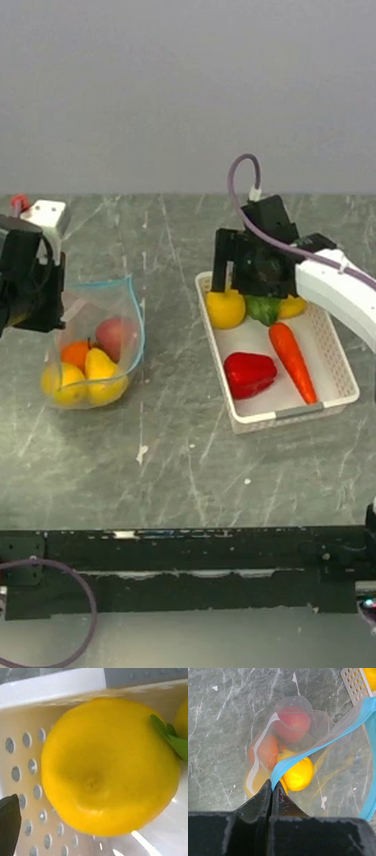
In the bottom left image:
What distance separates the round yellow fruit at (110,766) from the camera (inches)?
6.6 inches.
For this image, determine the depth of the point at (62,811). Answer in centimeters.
18.2 centimeters or so.
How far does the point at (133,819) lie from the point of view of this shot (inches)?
It's about 7.0 inches away.
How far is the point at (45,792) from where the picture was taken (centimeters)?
The point at (45,792) sits about 18.8 centimeters away.
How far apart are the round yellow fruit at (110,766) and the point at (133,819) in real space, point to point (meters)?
I get 0.030 meters.
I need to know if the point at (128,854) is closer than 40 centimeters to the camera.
yes
